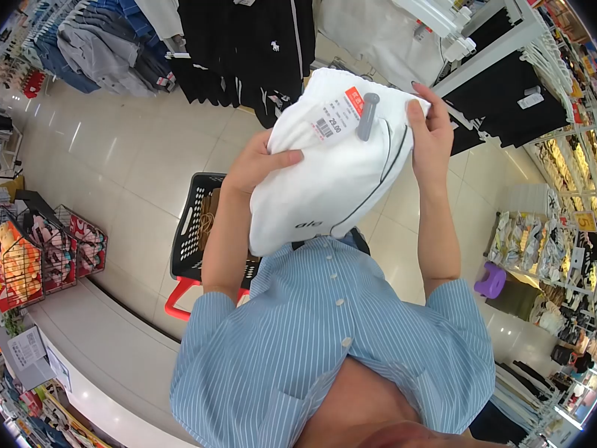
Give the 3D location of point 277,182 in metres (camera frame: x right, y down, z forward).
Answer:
(-0.027, -0.054, 0.302)

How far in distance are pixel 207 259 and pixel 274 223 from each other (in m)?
0.131

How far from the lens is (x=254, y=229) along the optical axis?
1.184 ft

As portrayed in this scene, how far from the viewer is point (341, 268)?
0.389m

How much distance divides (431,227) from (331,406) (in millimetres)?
291

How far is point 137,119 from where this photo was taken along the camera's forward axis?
1265mm

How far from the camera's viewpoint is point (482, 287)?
5.071 feet

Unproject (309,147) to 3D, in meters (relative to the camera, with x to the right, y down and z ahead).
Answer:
(0.014, -0.094, 0.270)

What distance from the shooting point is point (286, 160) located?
28.4 centimetres

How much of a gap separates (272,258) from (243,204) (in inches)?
9.72

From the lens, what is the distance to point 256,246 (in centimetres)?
39.6

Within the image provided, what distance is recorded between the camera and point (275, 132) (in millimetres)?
265

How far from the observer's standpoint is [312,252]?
49.3cm

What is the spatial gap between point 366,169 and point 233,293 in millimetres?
311

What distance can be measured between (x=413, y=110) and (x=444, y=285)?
11.35 inches

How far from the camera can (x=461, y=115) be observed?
21.32 inches

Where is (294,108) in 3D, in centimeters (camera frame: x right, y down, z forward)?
(-0.4, -13.7, 24.9)

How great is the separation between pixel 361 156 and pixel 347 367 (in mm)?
238
